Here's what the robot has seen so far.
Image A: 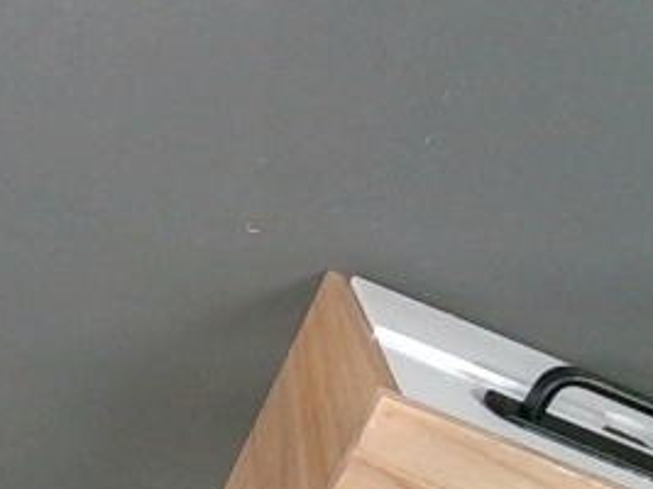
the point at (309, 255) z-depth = 62.2cm
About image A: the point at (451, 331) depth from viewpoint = 58.5cm
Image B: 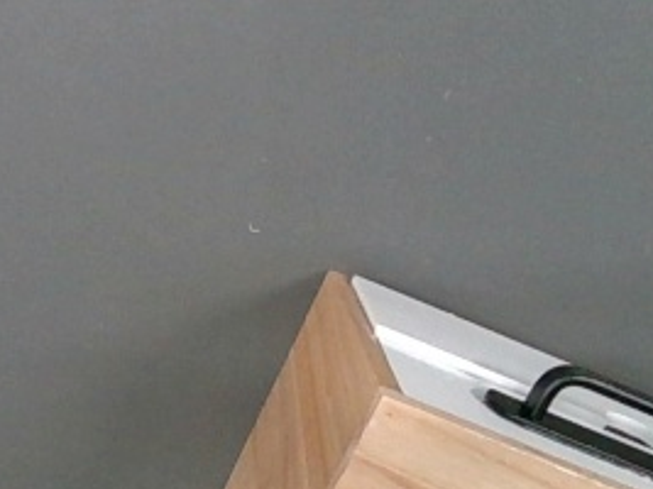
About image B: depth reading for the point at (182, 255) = 61.2cm
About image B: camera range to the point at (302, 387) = 56.8cm
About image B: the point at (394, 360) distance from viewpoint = 48.1cm
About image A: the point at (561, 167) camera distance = 62.9cm
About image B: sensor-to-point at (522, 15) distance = 60.3cm
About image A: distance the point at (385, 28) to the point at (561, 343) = 23.9cm
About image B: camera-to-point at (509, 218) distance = 63.2cm
